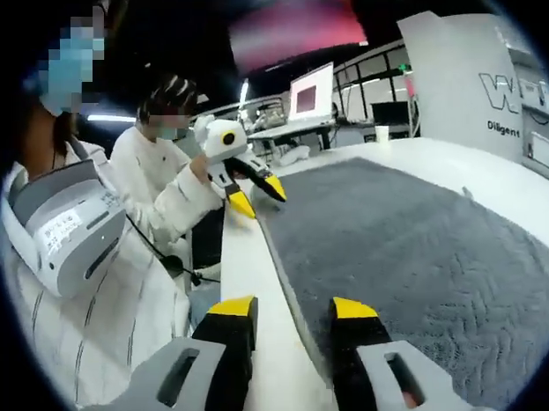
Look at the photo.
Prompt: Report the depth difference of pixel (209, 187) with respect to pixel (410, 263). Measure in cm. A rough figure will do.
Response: 25cm

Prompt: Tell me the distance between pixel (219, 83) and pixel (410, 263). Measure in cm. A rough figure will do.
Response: 569cm

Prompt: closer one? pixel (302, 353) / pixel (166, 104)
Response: pixel (302, 353)

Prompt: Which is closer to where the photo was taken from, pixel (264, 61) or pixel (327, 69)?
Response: pixel (327, 69)

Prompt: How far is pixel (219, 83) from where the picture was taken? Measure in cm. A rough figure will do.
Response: 428cm

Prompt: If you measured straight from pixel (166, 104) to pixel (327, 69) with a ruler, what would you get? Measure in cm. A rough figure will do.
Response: 61cm

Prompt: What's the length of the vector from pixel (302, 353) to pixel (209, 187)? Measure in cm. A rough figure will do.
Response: 36cm

